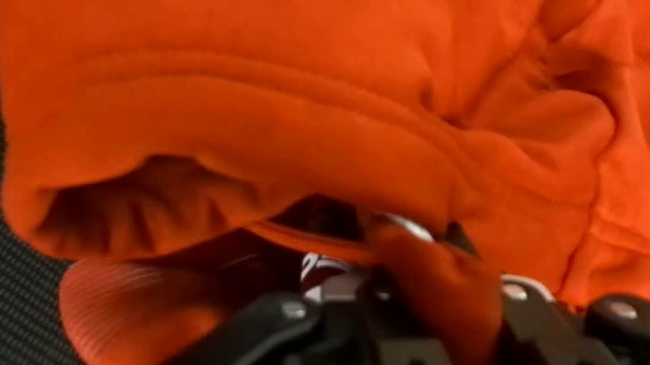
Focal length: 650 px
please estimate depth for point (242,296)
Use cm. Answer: About 15 centimeters.
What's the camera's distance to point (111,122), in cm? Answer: The depth is 12 centimeters.
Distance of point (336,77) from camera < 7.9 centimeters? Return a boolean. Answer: False
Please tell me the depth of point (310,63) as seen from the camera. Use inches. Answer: Roughly 5 inches from the viewpoint.
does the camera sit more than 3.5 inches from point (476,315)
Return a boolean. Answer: True
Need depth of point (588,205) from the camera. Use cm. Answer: 17 centimeters, roughly.
